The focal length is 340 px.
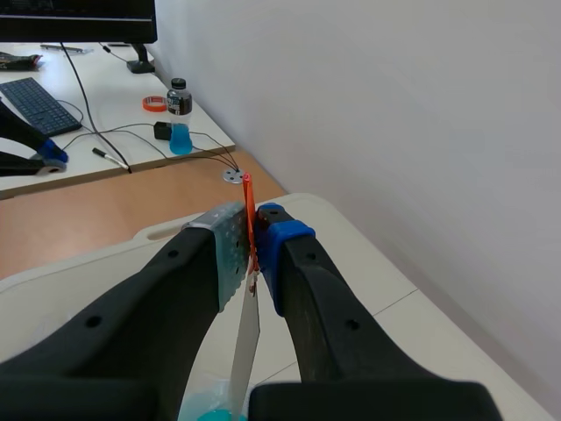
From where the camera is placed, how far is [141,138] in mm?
1068

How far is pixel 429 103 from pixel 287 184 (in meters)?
0.494

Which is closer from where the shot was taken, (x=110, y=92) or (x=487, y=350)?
(x=487, y=350)

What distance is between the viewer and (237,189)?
38.22 inches

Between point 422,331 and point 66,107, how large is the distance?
1240 millimetres

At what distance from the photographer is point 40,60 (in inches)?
53.45

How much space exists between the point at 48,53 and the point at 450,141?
5.351 feet

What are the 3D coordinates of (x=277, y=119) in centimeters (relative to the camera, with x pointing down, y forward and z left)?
(-24.5, 95.0, 2.4)

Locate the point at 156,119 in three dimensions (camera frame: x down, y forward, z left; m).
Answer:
(-0.301, 1.160, 0.440)

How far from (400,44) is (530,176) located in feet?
1.006

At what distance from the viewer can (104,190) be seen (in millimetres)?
880

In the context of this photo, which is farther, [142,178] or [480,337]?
[142,178]

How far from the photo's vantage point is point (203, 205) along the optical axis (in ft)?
2.950

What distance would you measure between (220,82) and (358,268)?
865 millimetres

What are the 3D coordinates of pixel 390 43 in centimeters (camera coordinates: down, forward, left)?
(-29.7, 61.3, -18.8)

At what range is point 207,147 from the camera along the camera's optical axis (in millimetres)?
1086

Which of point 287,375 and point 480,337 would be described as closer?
point 287,375

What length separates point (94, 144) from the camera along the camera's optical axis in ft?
3.298

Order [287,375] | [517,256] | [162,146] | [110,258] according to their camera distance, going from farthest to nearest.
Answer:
1. [162,146]
2. [517,256]
3. [110,258]
4. [287,375]

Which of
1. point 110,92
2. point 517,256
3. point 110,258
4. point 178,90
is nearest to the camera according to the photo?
point 110,258

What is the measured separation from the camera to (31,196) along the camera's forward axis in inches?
32.44

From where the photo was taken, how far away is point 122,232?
2.590ft

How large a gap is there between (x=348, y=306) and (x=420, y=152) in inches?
24.23
